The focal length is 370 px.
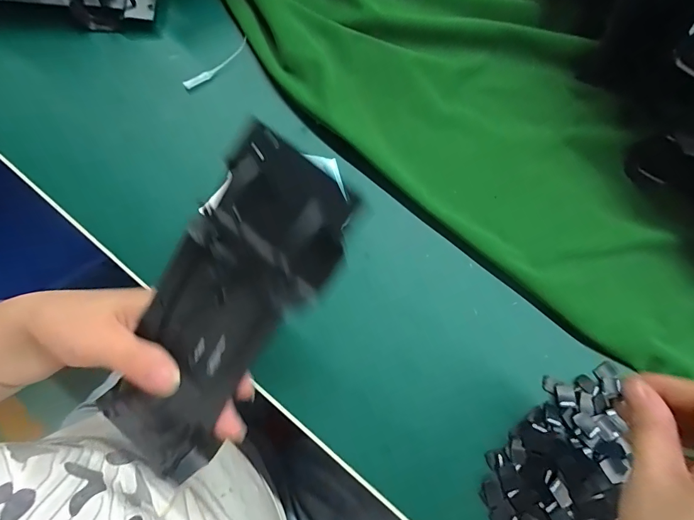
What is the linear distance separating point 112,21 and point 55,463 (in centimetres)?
35.0

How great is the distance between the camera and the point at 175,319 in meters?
0.194

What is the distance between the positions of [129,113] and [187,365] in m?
0.265

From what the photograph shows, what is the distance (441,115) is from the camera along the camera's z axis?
0.316 m

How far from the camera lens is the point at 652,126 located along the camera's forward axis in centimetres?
30.8

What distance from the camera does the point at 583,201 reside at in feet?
0.986

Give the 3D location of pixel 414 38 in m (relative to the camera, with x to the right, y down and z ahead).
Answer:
(0.060, -0.197, 0.325)

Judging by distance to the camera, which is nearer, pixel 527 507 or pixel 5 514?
pixel 5 514

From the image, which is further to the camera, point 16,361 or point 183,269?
point 16,361

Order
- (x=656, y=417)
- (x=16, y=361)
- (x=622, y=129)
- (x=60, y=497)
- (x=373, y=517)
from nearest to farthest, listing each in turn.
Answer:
(x=656, y=417) < (x=60, y=497) < (x=16, y=361) < (x=622, y=129) < (x=373, y=517)

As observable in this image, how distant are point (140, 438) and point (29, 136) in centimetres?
31.9

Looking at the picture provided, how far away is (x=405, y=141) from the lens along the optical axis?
29.9cm

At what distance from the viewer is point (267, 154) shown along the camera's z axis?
6.67 inches

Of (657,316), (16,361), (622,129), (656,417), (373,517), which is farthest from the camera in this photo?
(373,517)

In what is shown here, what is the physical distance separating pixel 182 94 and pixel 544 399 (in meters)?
0.380

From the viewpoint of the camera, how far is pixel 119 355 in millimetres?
188

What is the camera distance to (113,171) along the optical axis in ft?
1.236

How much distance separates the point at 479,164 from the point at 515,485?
23.9 centimetres

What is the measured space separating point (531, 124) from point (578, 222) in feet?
0.311

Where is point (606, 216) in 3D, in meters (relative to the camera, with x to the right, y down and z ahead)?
(0.210, -0.035, 0.295)

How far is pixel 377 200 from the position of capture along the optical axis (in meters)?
0.291

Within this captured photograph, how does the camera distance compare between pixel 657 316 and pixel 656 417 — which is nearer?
pixel 656 417

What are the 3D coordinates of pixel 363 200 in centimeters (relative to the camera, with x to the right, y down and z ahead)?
(1.3, -4.7, 28.8)
